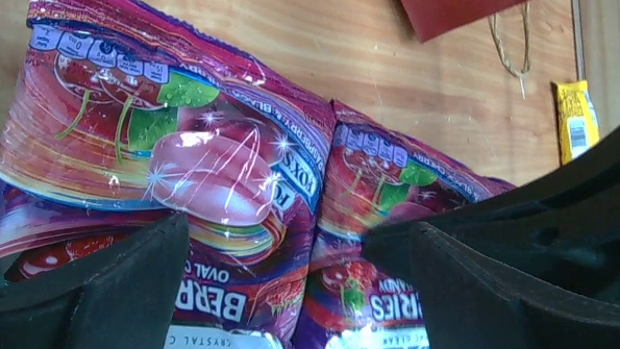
The yellow packet at (x=577, y=119) sits 395 mm from the gripper's fingertips.
